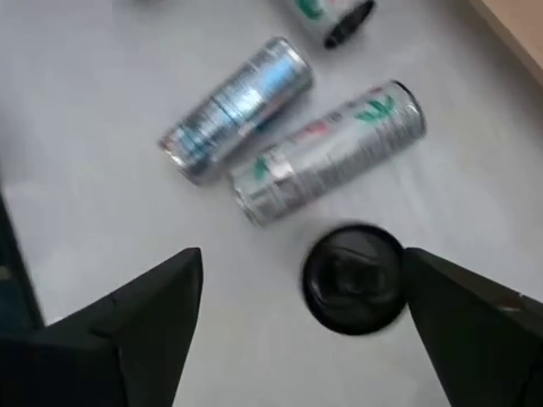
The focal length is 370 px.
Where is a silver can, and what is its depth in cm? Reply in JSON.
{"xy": [351, 139], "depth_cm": 27.8}
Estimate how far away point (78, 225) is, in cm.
35.1
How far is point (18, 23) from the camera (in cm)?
36.4
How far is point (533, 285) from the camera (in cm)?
31.9
